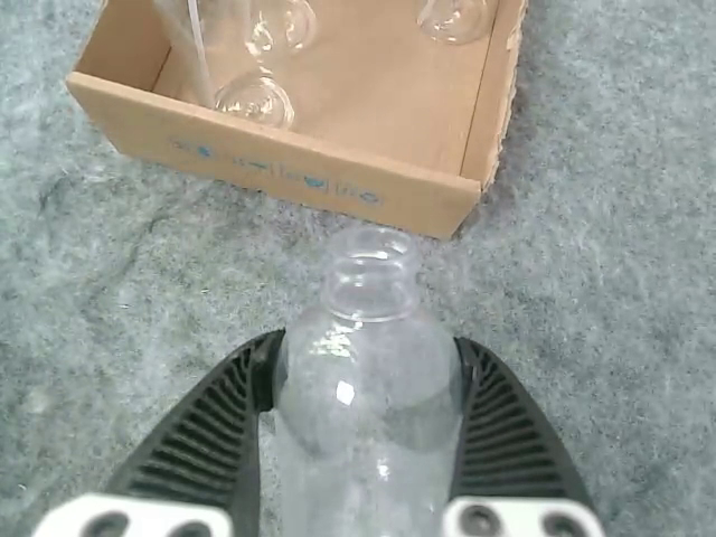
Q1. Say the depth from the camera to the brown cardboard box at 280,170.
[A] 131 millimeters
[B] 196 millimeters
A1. B

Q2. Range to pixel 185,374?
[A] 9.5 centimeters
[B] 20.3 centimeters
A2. B

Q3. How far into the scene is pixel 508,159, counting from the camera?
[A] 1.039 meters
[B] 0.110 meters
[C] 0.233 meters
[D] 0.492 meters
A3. C

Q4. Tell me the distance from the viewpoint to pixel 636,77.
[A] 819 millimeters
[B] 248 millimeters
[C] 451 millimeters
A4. B

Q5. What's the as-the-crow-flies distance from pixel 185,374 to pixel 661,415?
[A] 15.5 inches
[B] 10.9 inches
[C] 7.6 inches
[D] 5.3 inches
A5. C

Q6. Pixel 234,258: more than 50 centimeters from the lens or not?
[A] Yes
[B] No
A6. B

